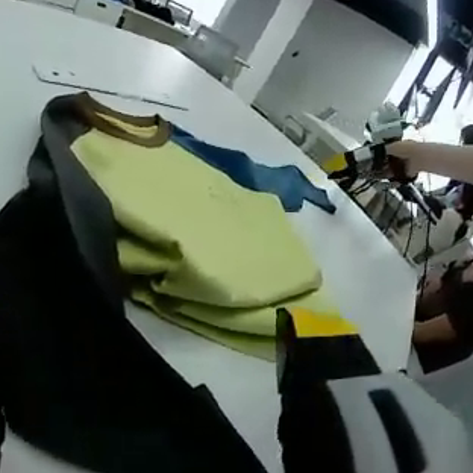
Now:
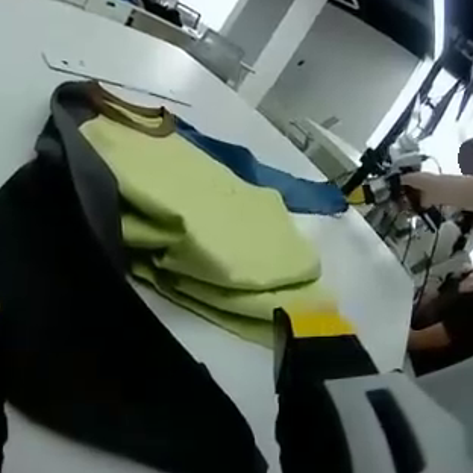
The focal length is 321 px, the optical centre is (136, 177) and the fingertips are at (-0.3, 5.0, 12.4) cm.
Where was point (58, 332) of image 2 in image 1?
[56, 366]
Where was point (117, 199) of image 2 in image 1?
[112, 224]
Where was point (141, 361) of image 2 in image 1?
[140, 392]
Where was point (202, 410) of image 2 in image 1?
[202, 435]
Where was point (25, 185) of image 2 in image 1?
[17, 218]
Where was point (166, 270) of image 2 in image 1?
[164, 294]
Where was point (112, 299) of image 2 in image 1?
[109, 333]
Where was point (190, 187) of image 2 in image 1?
[186, 201]
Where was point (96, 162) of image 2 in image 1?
[88, 185]
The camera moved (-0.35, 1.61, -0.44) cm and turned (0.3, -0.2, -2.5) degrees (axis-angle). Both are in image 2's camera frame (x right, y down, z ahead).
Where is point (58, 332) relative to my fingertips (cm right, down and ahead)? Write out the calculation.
Same point in image 1: (56, 366)
Lens distortion: too large to triangulate
Depth by eye ≈ 13.1 cm
Right of the camera ≈ -3.6 cm
Down from the camera ≈ 7.1 cm
Offset = (right, down, depth) - fingertips = (-3.6, 7.1, 13.1) - (-0.3, 5.0, 12.4) = (-3.3, 2.1, 0.7) cm
Between the fingers? no
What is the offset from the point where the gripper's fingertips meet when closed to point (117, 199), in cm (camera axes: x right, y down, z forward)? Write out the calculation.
Same point in image 1: (112, 224)
Lens distortion: small
With the camera's turn undone = (112, 224) rotated by (-0.3, 0.2, 2.5) degrees = (111, 225)
Shift in y = 225 - 199 = 26 px
Pixels from centre = 225 - 177 = 48 px
Depth = (focal length · move down - pixels from centre · move ahead) / shift = (321 · 1.61 - 48 · (-0.44)) / 26 = (516.81 - (-21.12)) / 26 = 537.93 / 26 = 20.7 cm
Right of the camera = (x - centre x) · depth / focal length = (117 - 136) · 20.7 / 321 = -1.2 cm
Down from the camera = (y - centre y) · depth / focal length = (199 - 177) · 20.7 / 321 = 1.4 cm
Offset = (right, down, depth) - fingertips = (-1.2, 1.4, 20.7) - (-0.3, 5.0, 12.4) = (-0.9, -3.6, 8.3) cm
Between the fingers? no
